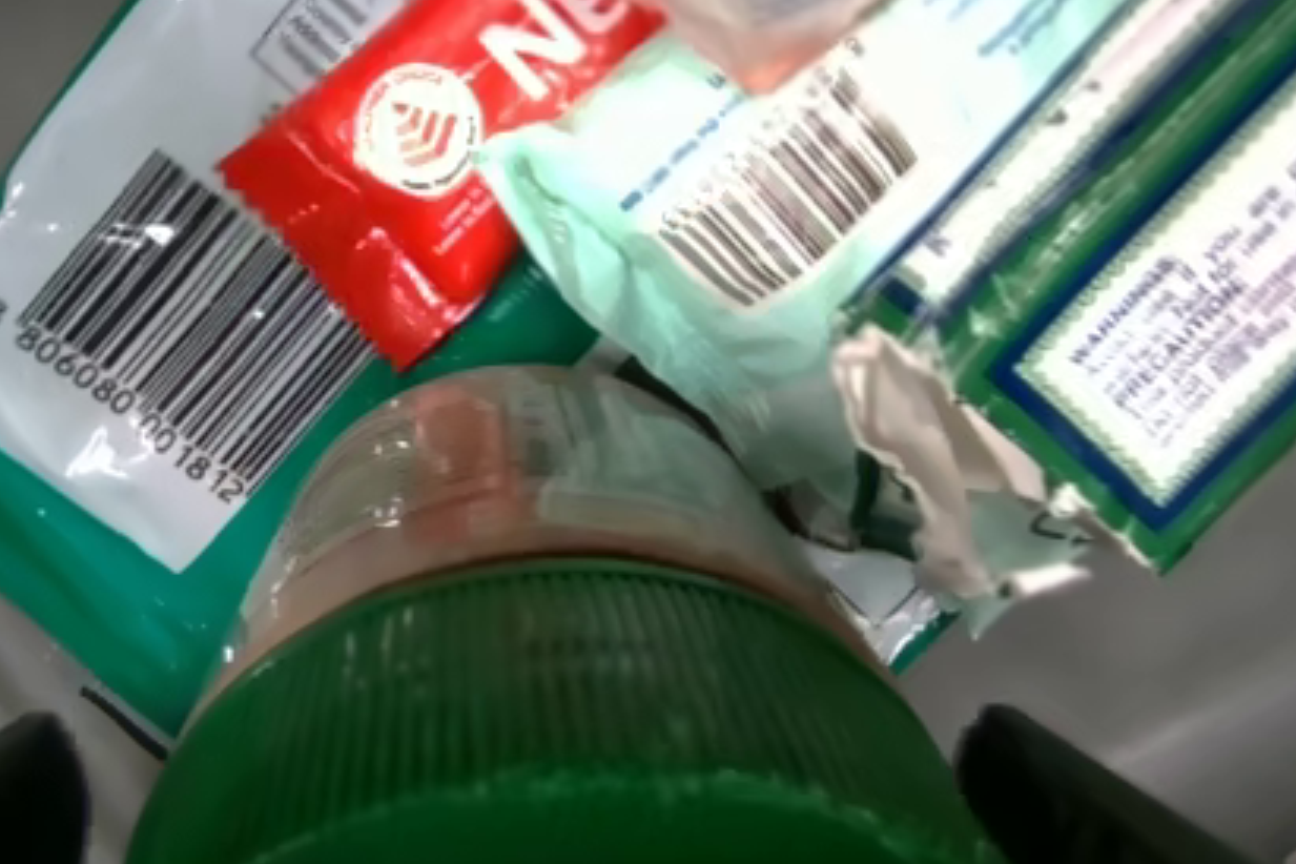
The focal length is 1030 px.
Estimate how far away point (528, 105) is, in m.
0.116
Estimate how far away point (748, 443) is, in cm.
11.8
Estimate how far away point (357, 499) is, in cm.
9.6
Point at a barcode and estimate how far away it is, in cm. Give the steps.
Position in the image: (184, 304)
Opposite edges: (89, 231), (310, 424)
Size in the image = √((310 - 89)² + (424 - 231)²) = 293 px
True size ≈ 3.6 cm
Distance = focal length · true size / size in the image = 1030 · 3.6 / 293 = 12.7 cm
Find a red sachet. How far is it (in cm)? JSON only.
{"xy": [512, 36], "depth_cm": 11.5}
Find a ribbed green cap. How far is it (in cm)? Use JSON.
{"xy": [562, 764], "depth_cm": 5.3}
